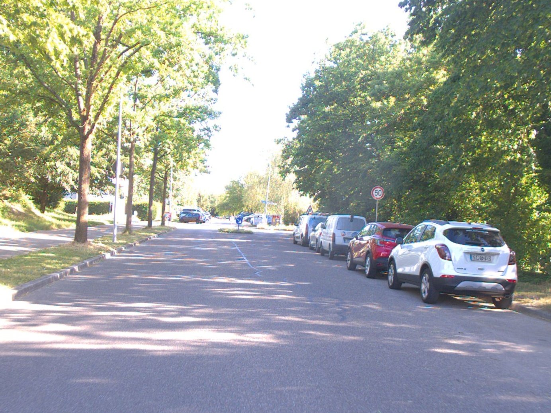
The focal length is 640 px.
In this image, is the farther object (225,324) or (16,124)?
(16,124)

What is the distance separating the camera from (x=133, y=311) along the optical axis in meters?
9.95

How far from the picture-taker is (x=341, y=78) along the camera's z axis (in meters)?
33.7

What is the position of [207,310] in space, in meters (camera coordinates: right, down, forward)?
(-1.09, 1.59, 10.29)

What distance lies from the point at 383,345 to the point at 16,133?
33057 millimetres

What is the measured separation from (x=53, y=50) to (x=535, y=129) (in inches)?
448

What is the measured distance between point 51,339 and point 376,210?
28.1 meters

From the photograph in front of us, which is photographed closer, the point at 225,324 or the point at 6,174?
the point at 225,324

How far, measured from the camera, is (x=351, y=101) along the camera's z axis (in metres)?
33.1

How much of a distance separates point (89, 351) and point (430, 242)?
8417 mm

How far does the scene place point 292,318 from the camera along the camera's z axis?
962 cm

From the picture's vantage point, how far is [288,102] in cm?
4923

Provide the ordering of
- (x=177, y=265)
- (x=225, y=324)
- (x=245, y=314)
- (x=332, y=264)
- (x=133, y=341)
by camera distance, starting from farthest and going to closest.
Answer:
(x=332, y=264)
(x=177, y=265)
(x=245, y=314)
(x=225, y=324)
(x=133, y=341)

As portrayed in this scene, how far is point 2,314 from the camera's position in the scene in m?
9.30

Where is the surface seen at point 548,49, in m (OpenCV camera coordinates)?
(5.30, -2.91, 12.64)

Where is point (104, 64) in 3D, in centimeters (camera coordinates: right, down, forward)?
(-622, -494, 2332)

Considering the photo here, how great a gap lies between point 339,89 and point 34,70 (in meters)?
16.2

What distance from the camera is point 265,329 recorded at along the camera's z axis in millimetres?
8804

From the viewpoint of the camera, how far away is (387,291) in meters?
14.8

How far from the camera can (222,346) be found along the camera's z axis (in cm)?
750

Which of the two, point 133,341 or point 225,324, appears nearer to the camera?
point 133,341

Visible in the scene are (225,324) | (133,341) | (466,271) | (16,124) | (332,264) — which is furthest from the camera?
(16,124)

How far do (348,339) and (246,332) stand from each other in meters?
1.35
